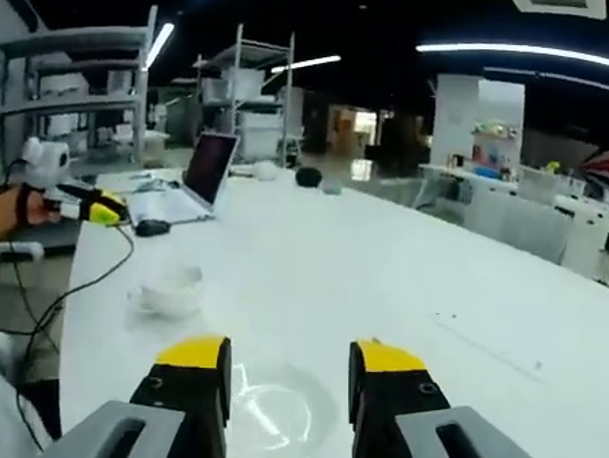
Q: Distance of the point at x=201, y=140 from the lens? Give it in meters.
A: 1.019 meters
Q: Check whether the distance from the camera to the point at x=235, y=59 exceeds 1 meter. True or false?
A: true
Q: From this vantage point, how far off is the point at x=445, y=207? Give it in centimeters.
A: 430.0 centimeters
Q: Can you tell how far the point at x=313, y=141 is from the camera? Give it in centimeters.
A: 519.9 centimeters
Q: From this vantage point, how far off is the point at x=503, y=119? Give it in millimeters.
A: 2964 millimeters
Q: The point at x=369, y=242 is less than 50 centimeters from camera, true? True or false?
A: false
